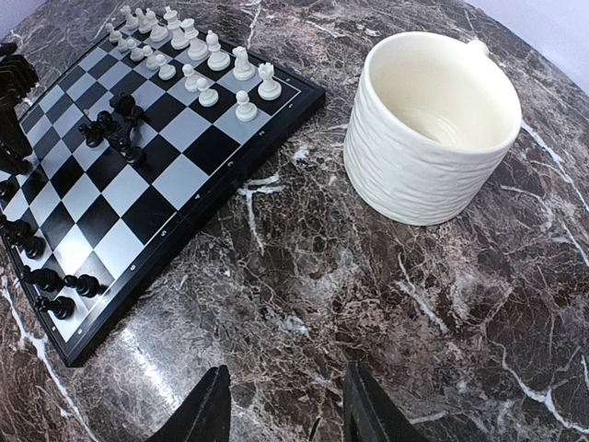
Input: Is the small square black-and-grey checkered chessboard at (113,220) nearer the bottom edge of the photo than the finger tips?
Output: no
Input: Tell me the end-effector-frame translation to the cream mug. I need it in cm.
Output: right by 10.2, up by 6.8 and forward by 14.2
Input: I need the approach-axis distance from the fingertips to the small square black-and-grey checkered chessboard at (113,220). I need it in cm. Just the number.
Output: 12.3
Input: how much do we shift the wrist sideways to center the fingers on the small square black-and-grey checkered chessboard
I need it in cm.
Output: left by 12.5
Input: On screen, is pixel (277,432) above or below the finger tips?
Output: below
